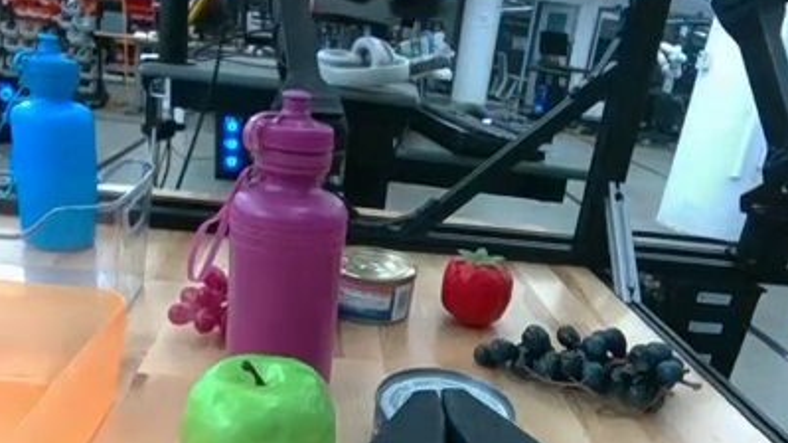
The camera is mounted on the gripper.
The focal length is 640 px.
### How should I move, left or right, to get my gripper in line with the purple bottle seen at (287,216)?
Hmm, left.

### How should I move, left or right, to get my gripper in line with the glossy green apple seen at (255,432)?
Hmm, left.

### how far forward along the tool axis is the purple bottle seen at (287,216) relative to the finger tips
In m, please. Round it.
0.28 m or so.

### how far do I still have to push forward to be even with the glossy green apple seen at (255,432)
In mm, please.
The glossy green apple seen at (255,432): 163 mm.

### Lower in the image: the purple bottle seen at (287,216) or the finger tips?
The finger tips are lower in the image.

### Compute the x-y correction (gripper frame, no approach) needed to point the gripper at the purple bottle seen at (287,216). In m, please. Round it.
Shift 0.07 m to the left and 0.03 m down.

